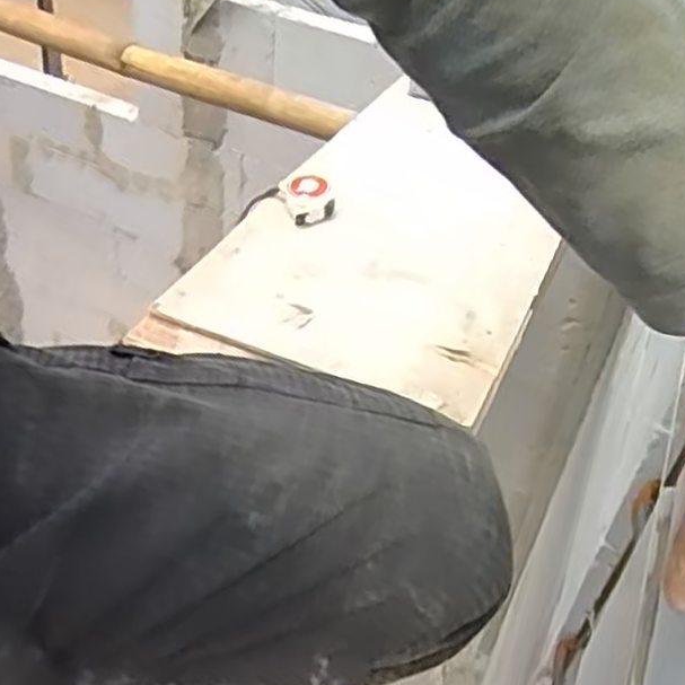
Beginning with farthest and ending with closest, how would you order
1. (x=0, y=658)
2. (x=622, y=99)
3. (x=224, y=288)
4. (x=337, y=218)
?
(x=337, y=218) → (x=224, y=288) → (x=0, y=658) → (x=622, y=99)

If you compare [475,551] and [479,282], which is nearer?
[475,551]

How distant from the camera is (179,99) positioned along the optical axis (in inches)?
95.65

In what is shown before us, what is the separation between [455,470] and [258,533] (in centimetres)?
9.4

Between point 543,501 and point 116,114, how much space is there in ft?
5.710

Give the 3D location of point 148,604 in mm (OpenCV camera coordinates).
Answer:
(-82, 110, 368)

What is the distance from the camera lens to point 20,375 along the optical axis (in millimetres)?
391

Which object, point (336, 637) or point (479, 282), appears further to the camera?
point (479, 282)

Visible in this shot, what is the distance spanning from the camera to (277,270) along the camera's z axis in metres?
1.026

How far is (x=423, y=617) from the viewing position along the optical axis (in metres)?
0.380

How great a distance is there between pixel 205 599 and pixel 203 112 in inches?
86.75

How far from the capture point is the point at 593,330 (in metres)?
2.122

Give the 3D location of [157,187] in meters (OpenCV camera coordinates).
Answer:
(-0.595, -0.501, 2.662)

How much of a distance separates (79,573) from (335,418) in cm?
12.8

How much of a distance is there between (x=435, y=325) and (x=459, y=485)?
23.21 inches

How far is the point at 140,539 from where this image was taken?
0.365m

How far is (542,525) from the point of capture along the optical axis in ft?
7.140

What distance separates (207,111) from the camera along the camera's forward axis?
2.387 metres

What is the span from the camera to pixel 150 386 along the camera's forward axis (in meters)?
0.398

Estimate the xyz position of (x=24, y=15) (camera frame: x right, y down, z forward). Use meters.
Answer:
(-0.726, -0.748, 1.861)

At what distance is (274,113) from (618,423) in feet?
3.303

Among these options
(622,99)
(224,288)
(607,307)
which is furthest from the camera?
(607,307)

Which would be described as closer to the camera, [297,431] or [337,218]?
[297,431]
